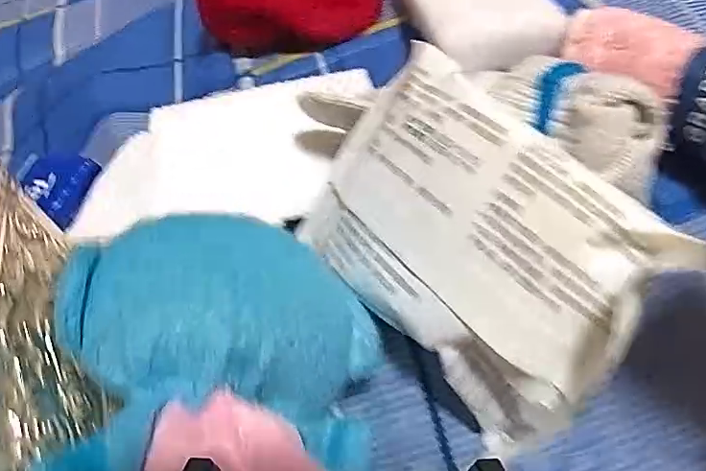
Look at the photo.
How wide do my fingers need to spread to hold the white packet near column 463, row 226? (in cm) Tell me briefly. Probably around 6.2 centimeters.
